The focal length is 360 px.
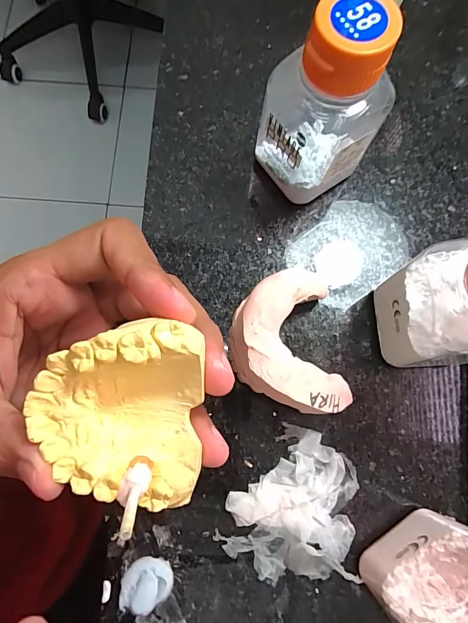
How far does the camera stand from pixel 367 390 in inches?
6.57

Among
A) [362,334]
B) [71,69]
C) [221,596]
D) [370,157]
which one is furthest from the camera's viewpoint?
[71,69]

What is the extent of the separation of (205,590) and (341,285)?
0.483 feet

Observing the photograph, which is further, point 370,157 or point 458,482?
point 370,157

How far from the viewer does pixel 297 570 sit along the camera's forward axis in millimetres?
143

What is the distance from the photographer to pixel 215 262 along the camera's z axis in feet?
0.585

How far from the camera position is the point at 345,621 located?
14.0 centimetres

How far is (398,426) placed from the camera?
0.164 m

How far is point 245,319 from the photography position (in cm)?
14.8

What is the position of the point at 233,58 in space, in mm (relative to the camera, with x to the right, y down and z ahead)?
(-1, -141, 212)

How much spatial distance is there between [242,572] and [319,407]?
0.076 m

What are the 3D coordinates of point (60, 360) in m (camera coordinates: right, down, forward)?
(-0.050, 0.014, 0.100)

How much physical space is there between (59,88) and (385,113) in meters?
1.335

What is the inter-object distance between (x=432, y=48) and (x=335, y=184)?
0.346 feet

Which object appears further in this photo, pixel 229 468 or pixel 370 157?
pixel 370 157

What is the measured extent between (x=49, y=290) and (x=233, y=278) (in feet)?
0.274

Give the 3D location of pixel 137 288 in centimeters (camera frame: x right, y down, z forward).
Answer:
(-3.1, -0.7, 11.4)

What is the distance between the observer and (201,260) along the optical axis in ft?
0.584

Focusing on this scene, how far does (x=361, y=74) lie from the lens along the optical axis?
0.430 ft

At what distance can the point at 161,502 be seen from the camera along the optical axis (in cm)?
10.4

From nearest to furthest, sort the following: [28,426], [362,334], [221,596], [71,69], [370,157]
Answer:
[28,426] → [221,596] → [362,334] → [370,157] → [71,69]

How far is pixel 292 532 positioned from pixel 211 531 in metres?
0.034

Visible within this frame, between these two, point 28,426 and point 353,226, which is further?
point 353,226
